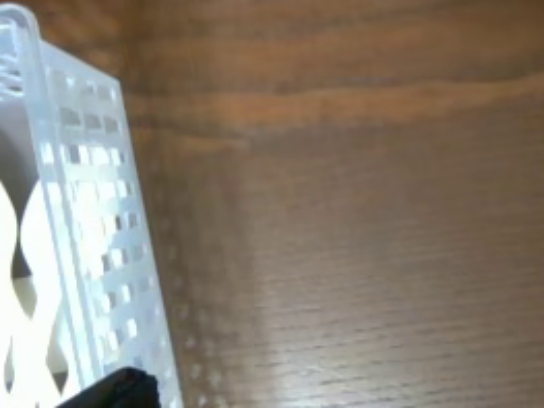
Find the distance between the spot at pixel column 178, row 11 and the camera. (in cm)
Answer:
I'd estimate 30.5 cm.
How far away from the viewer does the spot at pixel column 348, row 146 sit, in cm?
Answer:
It's roughly 29.4 cm from the lens.
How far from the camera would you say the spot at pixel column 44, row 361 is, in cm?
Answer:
It's 31.4 cm away.
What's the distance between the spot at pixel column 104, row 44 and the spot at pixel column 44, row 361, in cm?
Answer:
Somewhere around 14.2 cm.
